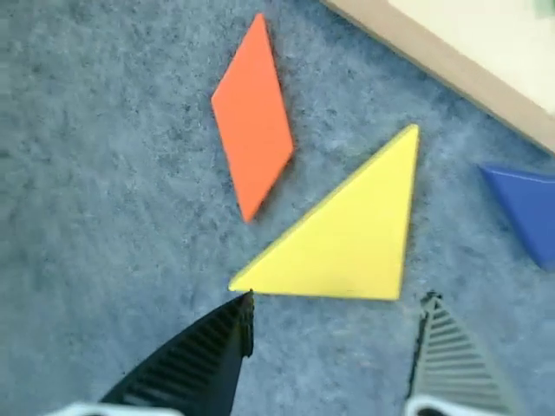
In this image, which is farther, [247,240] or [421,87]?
[247,240]

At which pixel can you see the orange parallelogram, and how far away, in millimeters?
(254, 130), 148 millimeters

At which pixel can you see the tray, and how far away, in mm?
[451,61], 134 mm

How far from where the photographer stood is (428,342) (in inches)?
3.48

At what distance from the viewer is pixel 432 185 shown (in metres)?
0.155

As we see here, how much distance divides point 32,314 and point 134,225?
0.082 m

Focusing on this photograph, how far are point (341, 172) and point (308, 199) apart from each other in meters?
0.018

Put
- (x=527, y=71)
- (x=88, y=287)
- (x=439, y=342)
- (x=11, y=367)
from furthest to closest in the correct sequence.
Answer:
(x=11, y=367) → (x=88, y=287) → (x=527, y=71) → (x=439, y=342)

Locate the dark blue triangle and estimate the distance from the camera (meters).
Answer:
(525,209), 0.146 meters

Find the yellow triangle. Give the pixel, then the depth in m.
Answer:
(347, 239), 0.159 m

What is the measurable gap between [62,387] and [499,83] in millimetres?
257

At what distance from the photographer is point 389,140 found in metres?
0.149

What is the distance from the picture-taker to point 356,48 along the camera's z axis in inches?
5.48

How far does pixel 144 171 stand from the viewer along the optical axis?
0.165m

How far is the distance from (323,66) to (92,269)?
13.9 centimetres

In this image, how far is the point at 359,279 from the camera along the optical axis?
0.545ft

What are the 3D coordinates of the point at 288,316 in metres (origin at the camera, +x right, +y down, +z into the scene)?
(0.006, 0.051, 0.185)

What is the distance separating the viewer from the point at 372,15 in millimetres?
132

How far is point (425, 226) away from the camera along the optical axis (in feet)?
0.530

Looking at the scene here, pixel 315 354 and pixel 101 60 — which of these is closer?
pixel 101 60

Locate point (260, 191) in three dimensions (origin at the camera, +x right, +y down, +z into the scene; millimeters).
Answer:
(-6, -6, 155)
